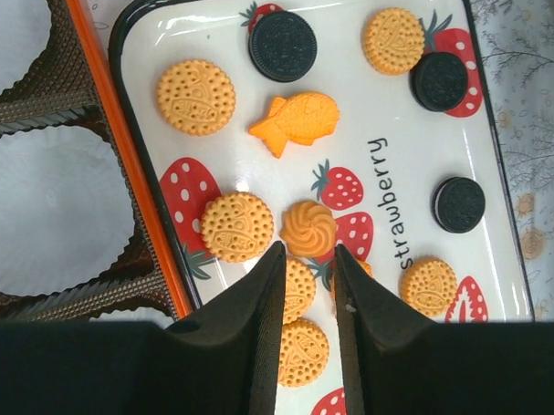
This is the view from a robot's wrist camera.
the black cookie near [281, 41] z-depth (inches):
10.4
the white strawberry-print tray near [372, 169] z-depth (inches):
11.9
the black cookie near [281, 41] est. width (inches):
1.8
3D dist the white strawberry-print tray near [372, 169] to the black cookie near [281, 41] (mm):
113
